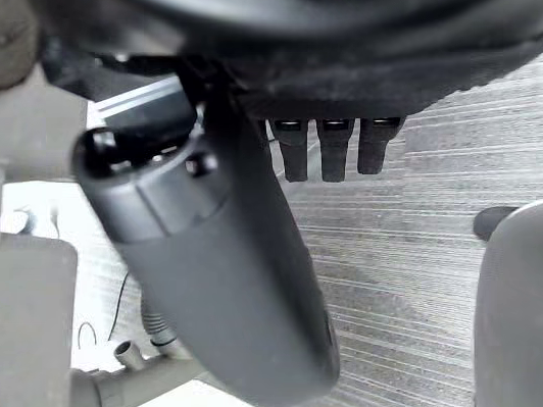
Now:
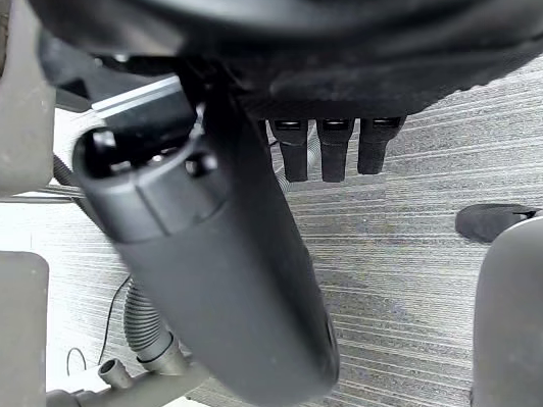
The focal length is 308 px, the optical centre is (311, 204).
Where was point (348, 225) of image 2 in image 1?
[362, 220]
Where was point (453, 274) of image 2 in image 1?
[467, 276]
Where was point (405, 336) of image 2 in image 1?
[413, 334]
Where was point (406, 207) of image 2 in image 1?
[424, 205]
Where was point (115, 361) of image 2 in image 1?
[131, 343]
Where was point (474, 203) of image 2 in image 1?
[494, 205]
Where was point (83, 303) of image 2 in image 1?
[96, 280]
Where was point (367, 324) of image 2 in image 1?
[375, 320]
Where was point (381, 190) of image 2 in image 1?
[398, 186]
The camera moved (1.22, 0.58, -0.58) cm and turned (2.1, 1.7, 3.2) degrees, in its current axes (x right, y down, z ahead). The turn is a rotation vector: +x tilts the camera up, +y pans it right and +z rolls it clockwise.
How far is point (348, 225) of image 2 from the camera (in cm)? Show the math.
In image 1: (362, 220)
Lens distortion: small
With the camera's turn undone = (362, 220) rotated by (-2.1, -1.7, -3.2) degrees = (354, 229)
Parallax in x = 354 − 348 = 6 px, too small to triangulate
Depth ≈ 66.8 cm
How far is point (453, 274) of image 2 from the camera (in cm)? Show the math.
In image 1: (467, 276)
Lens distortion: small
With the camera's turn undone = (467, 276) rotated by (-2.1, -1.7, -3.2) degrees = (461, 278)
Parallax in x = 461 − 453 = 8 px, too small to triangulate
Depth ≈ 56.4 cm
